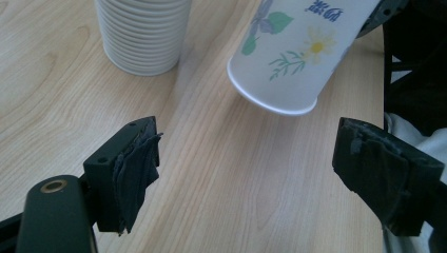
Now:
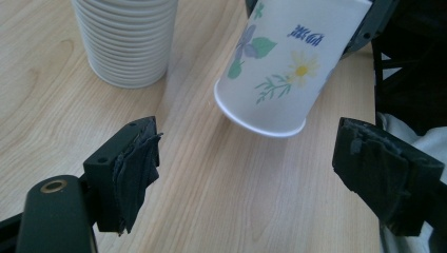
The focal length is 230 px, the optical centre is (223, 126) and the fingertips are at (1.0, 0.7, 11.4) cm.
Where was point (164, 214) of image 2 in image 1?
[174, 197]
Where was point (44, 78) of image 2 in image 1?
[61, 62]
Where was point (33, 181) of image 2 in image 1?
[49, 160]
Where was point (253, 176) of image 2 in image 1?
[260, 167]
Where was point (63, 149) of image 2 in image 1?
[78, 130]
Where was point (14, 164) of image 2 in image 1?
[32, 143]
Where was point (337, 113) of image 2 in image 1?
[346, 110]
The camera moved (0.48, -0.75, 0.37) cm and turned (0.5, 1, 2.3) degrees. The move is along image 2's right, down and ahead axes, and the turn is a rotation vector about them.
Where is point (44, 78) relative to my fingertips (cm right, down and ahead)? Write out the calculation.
In image 1: (61, 62)
Lens distortion: small
With the camera's turn undone = (61, 62) rotated by (-0.5, -1, -2.3) degrees = (53, 70)
Parallax in x = 53 - 44 = 9 px, too small to triangulate
Depth by eye ~ 19.0 cm
Right of the camera ~ -15.0 cm
Down from the camera ~ -4.0 cm
Offset = (right, down, depth) - fingertips = (-15.0, -4.0, 19.0) - (1.0, 0.7, 11.4) = (-16.0, -4.7, 7.6) cm
Would the fingertips close on that exact spot? no
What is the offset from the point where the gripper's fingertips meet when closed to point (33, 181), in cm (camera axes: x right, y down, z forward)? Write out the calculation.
In image 1: (49, 160)
Lens distortion: small
With the camera's turn undone = (49, 160) rotated by (-0.5, -1, -2.3) degrees = (44, 170)
Parallax in x = 44 - 33 = 11 px
Pixels from centre = 44 - 223 = -179 px
Depth = (focal length * move right - pixels from centre * move ahead) / parallax = (230 * 0.48 - (-179) * 0.37) / 11 = (110.4 - (-66.23)) / 11 = 176.63 / 11 = 16.1 cm
Right of the camera ~ -13.5 cm
Down from the camera ~ 3.9 cm
Offset = (right, down, depth) - fingertips = (-13.5, 3.9, 16.1) - (1.0, 0.7, 11.4) = (-14.5, 3.2, 4.7) cm
Would the fingertips close on that exact spot? no
